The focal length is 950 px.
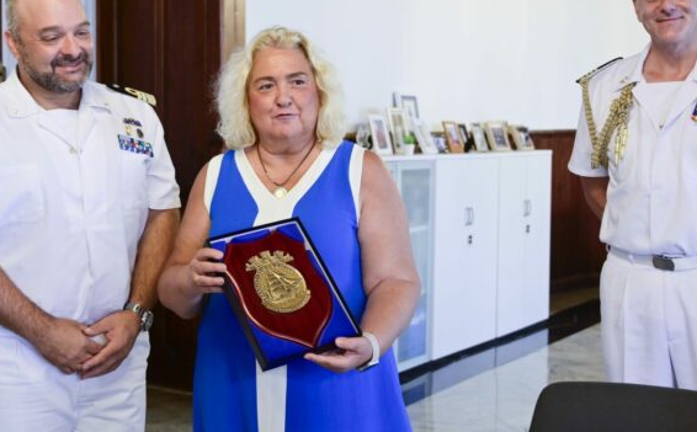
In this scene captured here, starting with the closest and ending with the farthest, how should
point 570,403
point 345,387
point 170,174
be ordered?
point 570,403
point 345,387
point 170,174

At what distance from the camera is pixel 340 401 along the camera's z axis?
2000 mm

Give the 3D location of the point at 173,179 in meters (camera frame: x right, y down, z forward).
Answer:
(-0.47, -0.10, 2.54)

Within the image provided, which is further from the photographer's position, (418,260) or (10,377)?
(418,260)

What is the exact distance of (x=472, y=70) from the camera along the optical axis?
22.2 feet

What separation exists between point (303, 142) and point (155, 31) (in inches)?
105

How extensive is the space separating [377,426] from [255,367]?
29cm

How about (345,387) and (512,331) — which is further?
(512,331)

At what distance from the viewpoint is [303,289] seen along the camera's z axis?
1.87 meters

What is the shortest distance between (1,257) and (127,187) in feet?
1.17

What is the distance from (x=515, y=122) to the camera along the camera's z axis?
24.0ft

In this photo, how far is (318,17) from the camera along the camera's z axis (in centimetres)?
525

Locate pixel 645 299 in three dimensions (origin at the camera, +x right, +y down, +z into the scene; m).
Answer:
(0.81, 0.23, 2.64)

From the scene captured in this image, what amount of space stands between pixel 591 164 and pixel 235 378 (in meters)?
1.39

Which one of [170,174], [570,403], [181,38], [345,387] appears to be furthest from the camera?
[181,38]

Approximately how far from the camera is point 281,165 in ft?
7.02

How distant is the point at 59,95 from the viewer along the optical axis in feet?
7.43

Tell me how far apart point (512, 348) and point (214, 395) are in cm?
412

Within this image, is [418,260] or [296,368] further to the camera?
[418,260]

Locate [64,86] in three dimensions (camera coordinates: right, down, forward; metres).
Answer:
(-0.67, -0.31, 2.21)

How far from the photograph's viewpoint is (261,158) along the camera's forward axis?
2.17 metres

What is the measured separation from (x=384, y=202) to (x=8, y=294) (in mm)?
886

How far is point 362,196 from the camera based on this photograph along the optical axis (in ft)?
6.79
